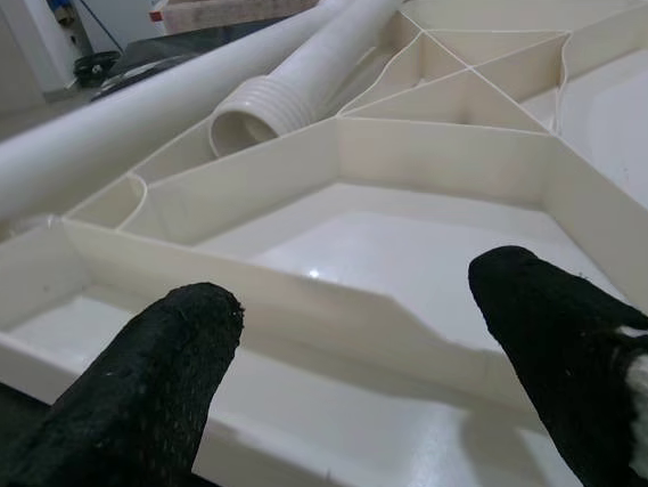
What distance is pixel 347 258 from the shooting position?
19.8cm

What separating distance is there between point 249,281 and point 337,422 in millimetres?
51

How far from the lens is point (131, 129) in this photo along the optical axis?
0.218 metres

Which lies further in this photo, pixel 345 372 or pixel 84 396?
pixel 345 372

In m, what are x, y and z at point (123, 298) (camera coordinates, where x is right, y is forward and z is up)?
(-0.083, 0.195, -0.023)

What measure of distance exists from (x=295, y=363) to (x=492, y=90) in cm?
19.0

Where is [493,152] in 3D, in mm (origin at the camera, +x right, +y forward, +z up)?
(76, 206, 41)

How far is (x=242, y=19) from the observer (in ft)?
3.346

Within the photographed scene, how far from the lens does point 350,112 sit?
236 mm

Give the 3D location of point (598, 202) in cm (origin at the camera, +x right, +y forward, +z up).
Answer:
(10.4, 17.2, 1.6)

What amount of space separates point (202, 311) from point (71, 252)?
13.2 centimetres

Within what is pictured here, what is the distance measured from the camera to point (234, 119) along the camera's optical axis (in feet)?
0.767

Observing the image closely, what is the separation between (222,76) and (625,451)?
26.0 cm

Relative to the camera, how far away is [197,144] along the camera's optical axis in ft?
0.783

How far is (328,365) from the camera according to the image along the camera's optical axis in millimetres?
152

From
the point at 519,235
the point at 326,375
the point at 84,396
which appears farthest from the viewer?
the point at 519,235

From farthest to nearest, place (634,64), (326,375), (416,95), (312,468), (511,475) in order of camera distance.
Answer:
(634,64), (416,95), (326,375), (511,475), (312,468)

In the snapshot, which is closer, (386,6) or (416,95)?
(416,95)

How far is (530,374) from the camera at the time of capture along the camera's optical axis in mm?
83

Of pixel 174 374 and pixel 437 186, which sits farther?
pixel 437 186

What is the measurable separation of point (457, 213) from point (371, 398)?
10.4 cm

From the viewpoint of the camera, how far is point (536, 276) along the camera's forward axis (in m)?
0.083

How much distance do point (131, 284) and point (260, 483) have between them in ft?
0.362
